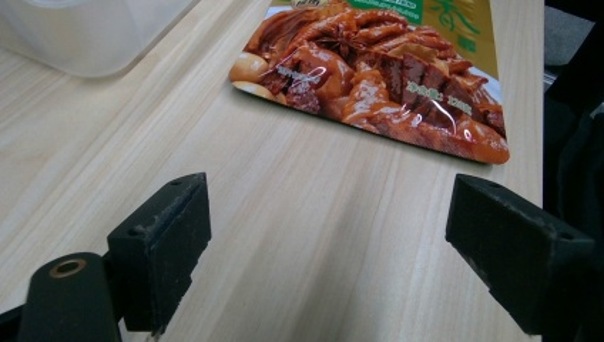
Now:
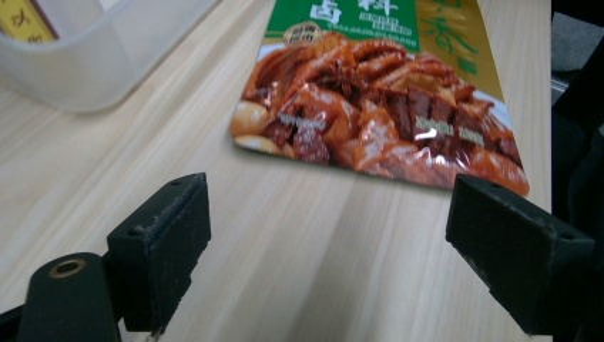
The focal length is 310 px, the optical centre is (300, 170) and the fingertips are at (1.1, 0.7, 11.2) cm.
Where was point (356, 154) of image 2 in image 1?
[346, 109]
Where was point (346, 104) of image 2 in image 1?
[341, 63]
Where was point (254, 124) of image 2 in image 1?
[253, 73]
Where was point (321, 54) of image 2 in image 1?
[324, 18]
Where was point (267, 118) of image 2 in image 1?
[265, 69]
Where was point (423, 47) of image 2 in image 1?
[425, 21]
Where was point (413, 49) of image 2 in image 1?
[415, 21]
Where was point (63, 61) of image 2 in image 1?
[71, 21]
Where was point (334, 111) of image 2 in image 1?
[329, 68]
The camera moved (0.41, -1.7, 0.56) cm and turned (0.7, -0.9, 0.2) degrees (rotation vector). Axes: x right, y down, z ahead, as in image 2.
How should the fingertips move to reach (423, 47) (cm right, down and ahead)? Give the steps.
Match in image 1: (425, 21)
Lens distortion: small
Corrected for the turn = (425, 21) rotated by (-0.7, 0.9, -0.2) degrees = (429, 24)
Disparity in y = 24 - 47 = -23 px
Pixels from centre = 24 - 170 = -146 px
Depth = (focal length * move down - pixels from centre * move ahead) / disparity = (310 * (-1.7) - (-146) * 0.56) / (-23) = (-527 - (-81.76)) / (-23) = -445.24 / (-23) = 19.4 cm
Right of the camera = (x - centre x) * depth / focal length = (423 - 300) * 19.4 / 310 = 7.7 cm
Down from the camera = (y - centre y) * depth / focal length = (47 - 170) * 19.4 / 310 = -7.7 cm
From the fingertips = (right, down, depth) - fingertips = (7.7, -7.7, 19.4) - (1.1, 0.7, 11.2) = (6.6, -8.4, 8.2) cm
Is that point where the fingertips would close? no
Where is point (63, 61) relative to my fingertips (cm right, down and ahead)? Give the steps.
Match in image 1: (71, 21)
Lens distortion: small
Corrected for the turn = (71, 21) rotated by (-0.7, 0.9, -0.2) degrees = (79, 28)
Disparity in y = 28 - 61 = -33 px
Pixels from centre = 28 - 170 = -142 px
Depth = (focal length * move down - pixels from centre * move ahead) / disparity = (310 * (-1.7) - (-142) * 0.56) / (-33) = (-527 - (-79.52)) / (-33) = -447.48 / (-33) = 13.6 cm
Right of the camera ~ -10.6 cm
Down from the camera ~ -4.8 cm
From the fingertips = (right, down, depth) - fingertips = (-10.6, -4.8, 13.6) - (1.1, 0.7, 11.2) = (-11.7, -5.5, 2.4) cm
Is that point where the fingertips would close? no
